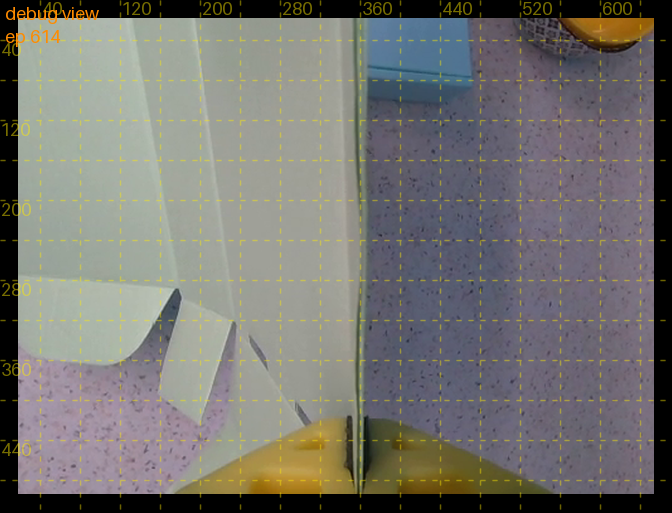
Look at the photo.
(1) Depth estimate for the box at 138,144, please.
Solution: Approx. 19.0 cm
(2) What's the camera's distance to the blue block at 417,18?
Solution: Approx. 31.8 cm
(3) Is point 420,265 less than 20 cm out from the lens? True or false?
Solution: False
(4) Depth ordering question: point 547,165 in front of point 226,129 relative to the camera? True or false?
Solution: False
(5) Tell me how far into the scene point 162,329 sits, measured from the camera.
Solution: Approx. 29.6 cm
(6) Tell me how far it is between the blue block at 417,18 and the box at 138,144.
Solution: Approx. 21.2 cm
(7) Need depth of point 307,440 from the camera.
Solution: Approx. 8.0 cm
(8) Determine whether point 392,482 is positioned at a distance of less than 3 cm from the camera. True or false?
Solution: False
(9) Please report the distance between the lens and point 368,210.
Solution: Approx. 35.5 cm
